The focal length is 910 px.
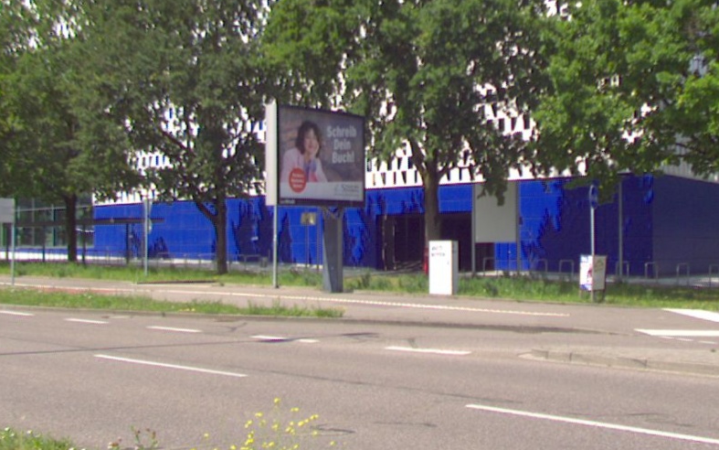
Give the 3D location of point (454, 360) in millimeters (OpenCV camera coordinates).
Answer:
(1274, 1757, 12129)

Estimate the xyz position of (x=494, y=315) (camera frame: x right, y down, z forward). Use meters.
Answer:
(3.23, 2.07, 21.67)

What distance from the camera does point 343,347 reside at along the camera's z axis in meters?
14.4

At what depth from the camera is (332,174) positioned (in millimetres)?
27406

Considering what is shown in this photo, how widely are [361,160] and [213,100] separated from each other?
11.1m

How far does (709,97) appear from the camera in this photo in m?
22.4

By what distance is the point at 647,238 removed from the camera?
1631 inches

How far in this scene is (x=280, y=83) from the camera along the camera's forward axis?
35.6m

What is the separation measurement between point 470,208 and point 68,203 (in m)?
20.4

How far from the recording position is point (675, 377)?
10339 mm

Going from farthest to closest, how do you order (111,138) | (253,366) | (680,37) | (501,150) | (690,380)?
(111,138), (501,150), (680,37), (253,366), (690,380)

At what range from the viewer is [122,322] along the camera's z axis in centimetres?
2086

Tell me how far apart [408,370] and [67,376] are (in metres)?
4.03

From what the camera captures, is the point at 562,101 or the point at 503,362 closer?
the point at 503,362

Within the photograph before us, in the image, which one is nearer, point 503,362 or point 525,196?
point 503,362

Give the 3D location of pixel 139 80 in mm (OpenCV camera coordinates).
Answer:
(-8637, -5501, 35982)

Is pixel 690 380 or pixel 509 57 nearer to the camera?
pixel 690 380

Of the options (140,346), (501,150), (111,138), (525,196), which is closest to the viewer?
(140,346)

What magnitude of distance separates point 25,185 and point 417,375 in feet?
130

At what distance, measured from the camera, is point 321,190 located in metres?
27.1

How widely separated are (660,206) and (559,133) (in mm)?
18090

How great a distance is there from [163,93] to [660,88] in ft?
68.0

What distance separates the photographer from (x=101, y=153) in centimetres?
4453
